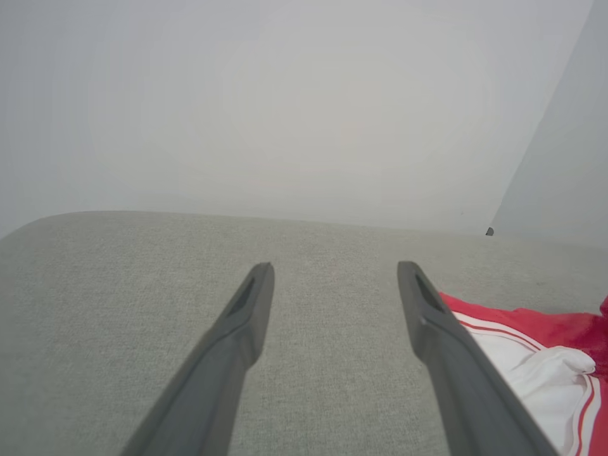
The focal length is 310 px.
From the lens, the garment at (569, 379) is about 9.6 inches away.
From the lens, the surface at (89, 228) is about 17.5 inches away.
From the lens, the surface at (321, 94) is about 24.9 inches away.
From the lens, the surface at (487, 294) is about 14.5 inches away.
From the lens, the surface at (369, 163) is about 28.2 inches away.
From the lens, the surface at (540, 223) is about 32.8 inches away.
